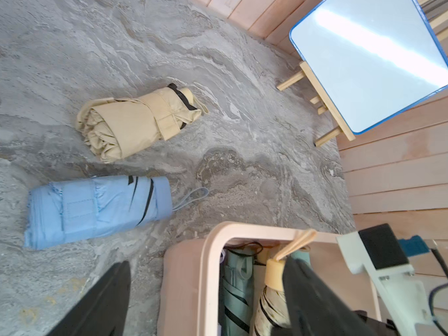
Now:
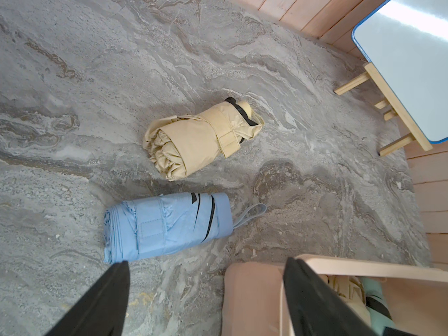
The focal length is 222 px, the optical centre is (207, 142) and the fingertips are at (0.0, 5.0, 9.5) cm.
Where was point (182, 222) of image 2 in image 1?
[116, 203]
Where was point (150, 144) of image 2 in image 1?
[82, 125]
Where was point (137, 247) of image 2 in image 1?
[63, 227]
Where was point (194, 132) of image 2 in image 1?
[131, 113]
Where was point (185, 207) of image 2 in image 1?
[120, 188]
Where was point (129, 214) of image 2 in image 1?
[54, 194]
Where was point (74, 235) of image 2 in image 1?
out of view
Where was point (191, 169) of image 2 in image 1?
[127, 151]
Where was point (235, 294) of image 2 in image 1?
[171, 272]
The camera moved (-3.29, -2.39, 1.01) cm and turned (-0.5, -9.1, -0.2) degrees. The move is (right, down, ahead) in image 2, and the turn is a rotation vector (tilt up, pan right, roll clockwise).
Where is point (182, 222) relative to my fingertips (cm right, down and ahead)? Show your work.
Same point in image 1: (116, 203)
Lens distortion: small
Corrected for the turn = (116, 203) rotated by (0.5, 9.1, 0.2) degrees = (155, 198)
Shift in x = 155 − 182 = -27 px
Pixels from centre = 155 − 207 = -52 px
Depth = (focal length × move right − pixels from centre × move ahead) / shift = (222 × (-3.29) − (-52) × 1.01) / (-27) = (-730.38 − (-52.52)) / (-27) = -677.86 / (-27) = 25.1 cm
Right of the camera ≈ -2.8 cm
Down from the camera ≈ 8.4 cm
From the fingertips = (right, down, depth) − fingertips = (-2.8, 8.4, 25.1) − (0.0, 5.0, 9.5) = (-2.8, 3.4, 15.6) cm
If I closed now, would that point be between the fingertips? no
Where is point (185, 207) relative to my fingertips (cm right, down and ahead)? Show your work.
Same point in image 1: (120, 188)
Lens distortion: small
Corrected for the turn = (120, 188) rotated by (0.5, 9.1, 0.2) degrees = (159, 184)
Shift in x = 159 − 185 = -26 px
Pixels from centre = 159 − 207 = -48 px
Depth = (focal length × move right − pixels from centre × move ahead) / shift = (222 × (-3.29) − (-48) × 1.01) / (-26) = (-730.38 − (-48.48)) / (-26) = -681.9 / (-26) = 26.2 cm
Right of the camera ≈ -2.6 cm
Down from the camera ≈ 7.1 cm
From the fingertips = (right, down, depth) − fingertips = (-2.6, 7.1, 26.2) − (0.0, 5.0, 9.5) = (-2.6, 2.1, 16.7) cm
If I closed now, would that point be between the fingertips? no
